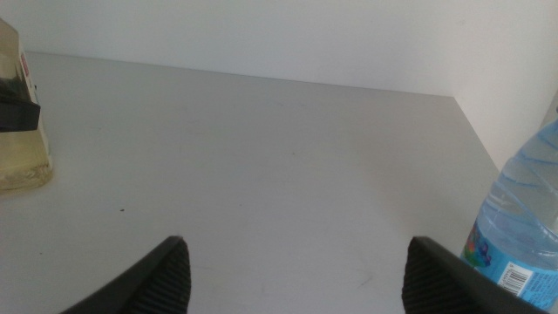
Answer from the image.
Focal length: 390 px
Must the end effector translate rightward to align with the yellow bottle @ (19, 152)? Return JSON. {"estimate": false}
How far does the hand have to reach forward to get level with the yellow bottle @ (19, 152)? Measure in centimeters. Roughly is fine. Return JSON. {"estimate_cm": 23}
